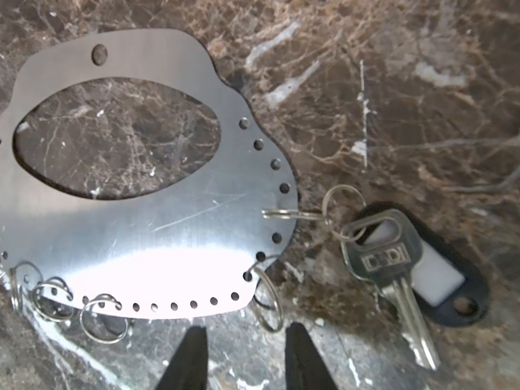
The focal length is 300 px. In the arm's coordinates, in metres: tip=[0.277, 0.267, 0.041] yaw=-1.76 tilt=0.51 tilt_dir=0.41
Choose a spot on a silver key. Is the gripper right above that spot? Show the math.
Silver key: at (381, 258)
Spot straight below the gripper: (270, 301)
Offset right in the picture: about 0.041 m
Offset up in the picture: about 0.022 m
Picture right, in the arm's axes = (cos(yaw), sin(yaw)) = (cos(-1.76), sin(-1.76)) = (-0.188, -0.982)
Picture up, in the arm's axes = (-sin(yaw), cos(yaw)) = (0.982, -0.188)
Move = offset right * picture right + offset up * picture up = 0.041 * (-0.188, -0.982) + 0.022 * (0.982, -0.188) = (0.014, -0.044) m
Goal = tip + move = (0.277, 0.267) + (0.014, -0.044) = (0.291, 0.223) m
Distance to move = sqrt(0.014^2 + (-0.044)^2) = 0.046 m
Lined up (within 0.02 m)? 0.046 >= 0.02, so no
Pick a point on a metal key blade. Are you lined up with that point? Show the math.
Metal key blade: at (397, 292)
Spot straight below the gripper: (270, 301)
Offset right in the picture: about 0.046 m
Offset up in the picture: about 0.012 m
Picture right, in the arm's axes = (cos(yaw), sin(yaw)) = (cos(-1.76), sin(-1.76)) = (-0.188, -0.982)
Picture up, in the arm's axes = (-sin(yaw), cos(yaw)) = (0.982, -0.188)
Move = offset right * picture right + offset up * picture up = 0.046 * (-0.188, -0.982) + 0.012 * (0.982, -0.188) = (0.003, -0.047) m
Goal = tip + move = (0.277, 0.267) + (0.003, -0.047) = (0.280, 0.220) m
Distance to move = sqrt(0.003^2 + (-0.047)^2) = 0.047 m
Lined up (within 0.02 m)? 0.047 >= 0.02, so no
